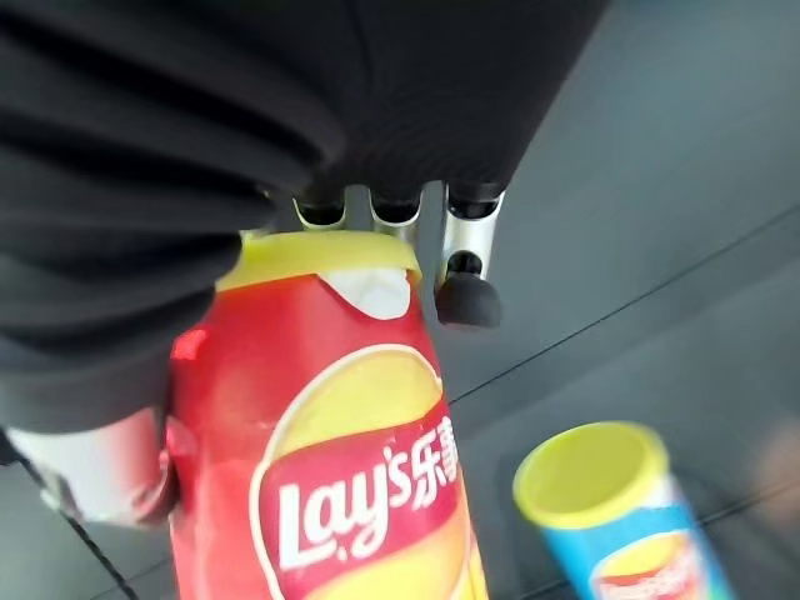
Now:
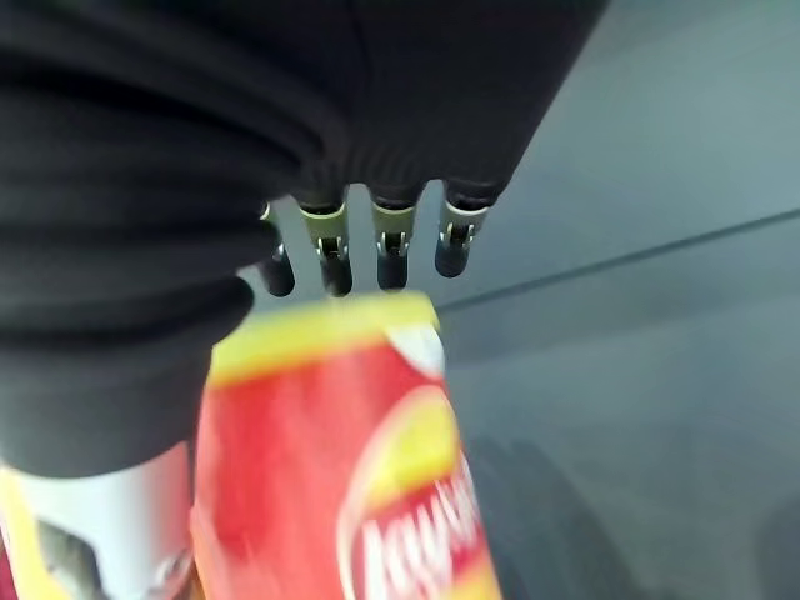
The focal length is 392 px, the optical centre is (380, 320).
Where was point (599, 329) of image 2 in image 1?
[473, 435]
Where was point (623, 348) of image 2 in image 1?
[489, 441]
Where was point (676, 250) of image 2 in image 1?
[494, 384]
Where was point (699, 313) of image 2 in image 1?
[518, 413]
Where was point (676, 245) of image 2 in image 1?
[493, 382]
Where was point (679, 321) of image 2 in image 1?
[510, 420]
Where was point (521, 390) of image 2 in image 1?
hidden
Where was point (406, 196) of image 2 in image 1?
on the gripper
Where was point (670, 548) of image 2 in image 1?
hidden
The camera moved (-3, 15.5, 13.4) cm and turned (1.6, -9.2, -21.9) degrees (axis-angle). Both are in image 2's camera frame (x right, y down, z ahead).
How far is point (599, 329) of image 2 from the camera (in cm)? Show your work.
Match in image 1: (473, 435)
Lens distortion: small
Without the rotation = (473, 435) rotated by (-1.6, 9.2, 21.9) degrees = (487, 492)
Shift in y = 492 - 329 = 163 px
Pixels from centre = 492 - 320 = 172 px
Depth = (focal length × move down - pixels from centre × move ahead) / shift = (392 × 15.5 - 172 × 13.4) / 163 = (6076 - 2304.8) / 163 = 3771.2 / 163 = 23.1 cm
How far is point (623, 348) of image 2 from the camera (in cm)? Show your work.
Match in image 1: (489, 441)
Lens distortion: small
Without the rotation = (489, 441) rotated by (-1.6, 9.2, 21.9) degrees = (501, 506)
Shift in y = 506 - 348 = 158 px
Pixels from centre = 506 - 320 = 186 px
Depth = (focal length × move down - pixels from centre × move ahead) / shift = (392 × 15.5 - 186 × 13.4) / 158 = (6076 - 2492.4) / 158 = 3583.6 / 158 = 22.7 cm
